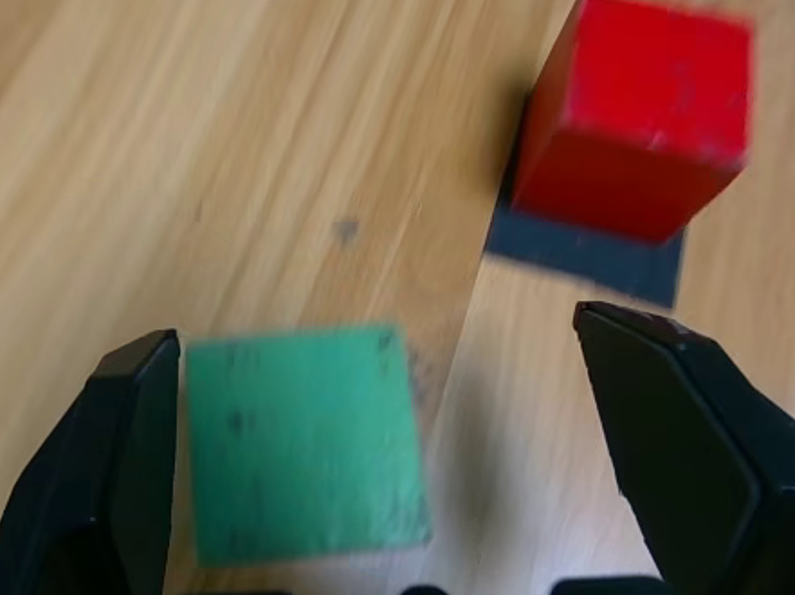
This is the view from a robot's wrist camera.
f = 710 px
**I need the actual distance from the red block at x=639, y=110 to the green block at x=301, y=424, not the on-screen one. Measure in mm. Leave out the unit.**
99

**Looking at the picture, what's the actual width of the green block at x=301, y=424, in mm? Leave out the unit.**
39

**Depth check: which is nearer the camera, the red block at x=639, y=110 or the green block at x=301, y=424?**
green block

